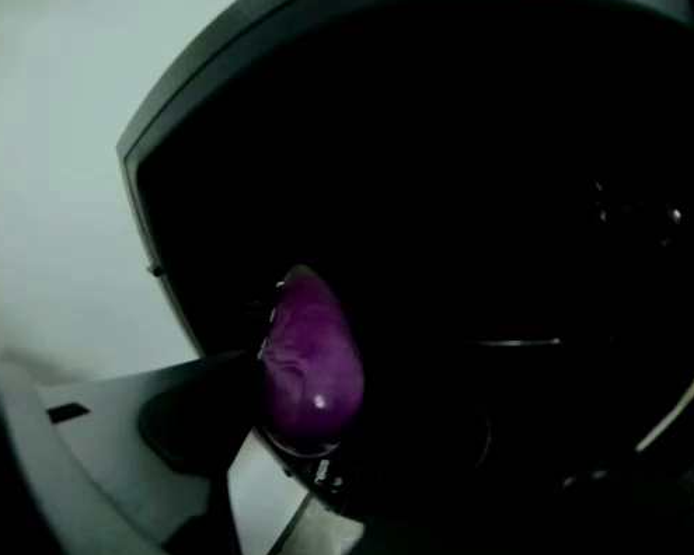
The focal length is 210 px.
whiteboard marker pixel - whiteboard marker not visible
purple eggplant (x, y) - (311,369)
